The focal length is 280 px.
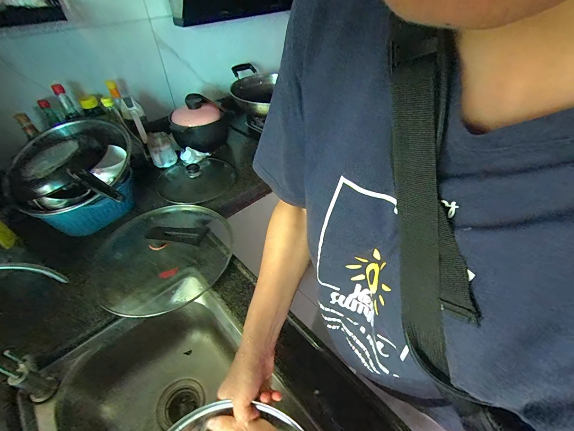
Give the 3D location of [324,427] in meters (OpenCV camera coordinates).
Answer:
(0.063, 0.355, 0.461)

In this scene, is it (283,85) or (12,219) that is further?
(12,219)

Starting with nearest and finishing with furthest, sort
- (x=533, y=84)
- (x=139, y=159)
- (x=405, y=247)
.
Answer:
(x=533, y=84)
(x=405, y=247)
(x=139, y=159)

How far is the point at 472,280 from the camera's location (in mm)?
169

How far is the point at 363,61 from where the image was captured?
0.200 m

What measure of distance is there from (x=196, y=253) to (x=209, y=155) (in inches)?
19.32

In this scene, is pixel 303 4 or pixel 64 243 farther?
pixel 64 243

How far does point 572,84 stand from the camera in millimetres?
118

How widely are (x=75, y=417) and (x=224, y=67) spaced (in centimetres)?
143.4

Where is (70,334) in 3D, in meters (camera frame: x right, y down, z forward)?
(-0.439, 0.241, 0.558)

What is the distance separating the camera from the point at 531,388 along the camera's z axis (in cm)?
14.9

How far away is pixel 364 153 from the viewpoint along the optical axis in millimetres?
219

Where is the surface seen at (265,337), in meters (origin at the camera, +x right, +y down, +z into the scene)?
(-0.029, 0.171, 0.385)

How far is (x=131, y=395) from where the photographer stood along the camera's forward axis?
631 mm

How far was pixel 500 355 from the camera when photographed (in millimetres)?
163

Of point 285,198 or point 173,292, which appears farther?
point 173,292

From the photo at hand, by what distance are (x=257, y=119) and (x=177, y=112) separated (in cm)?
31.7

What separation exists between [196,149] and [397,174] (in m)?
0.928

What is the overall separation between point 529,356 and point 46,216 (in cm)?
85.2

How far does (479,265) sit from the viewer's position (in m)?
0.161

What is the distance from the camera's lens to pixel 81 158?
2.363ft

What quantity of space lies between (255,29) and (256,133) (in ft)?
2.231

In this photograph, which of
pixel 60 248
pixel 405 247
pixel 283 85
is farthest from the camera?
pixel 60 248
